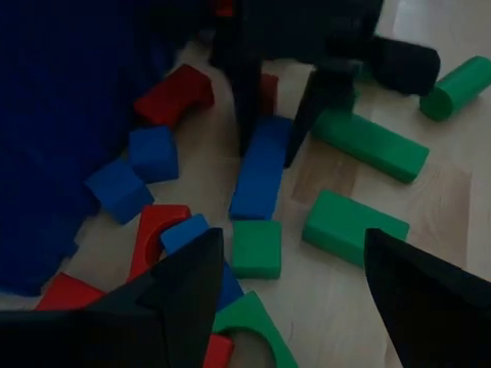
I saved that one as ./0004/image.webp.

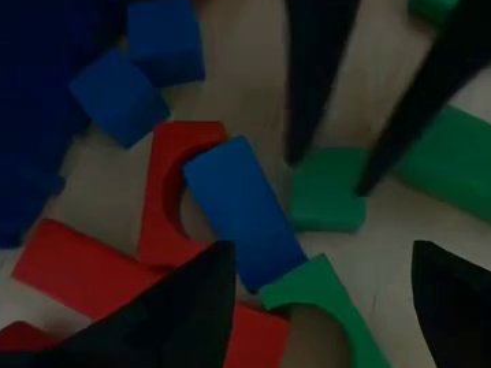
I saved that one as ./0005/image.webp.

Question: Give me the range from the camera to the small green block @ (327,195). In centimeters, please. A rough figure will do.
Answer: 18 cm.

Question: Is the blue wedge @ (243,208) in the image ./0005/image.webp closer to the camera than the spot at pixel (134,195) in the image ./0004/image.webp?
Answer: Yep.

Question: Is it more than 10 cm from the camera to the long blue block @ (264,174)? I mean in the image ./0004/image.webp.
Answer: Yep.

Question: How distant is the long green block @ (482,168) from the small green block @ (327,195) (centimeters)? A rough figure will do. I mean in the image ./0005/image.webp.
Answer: 6 cm.

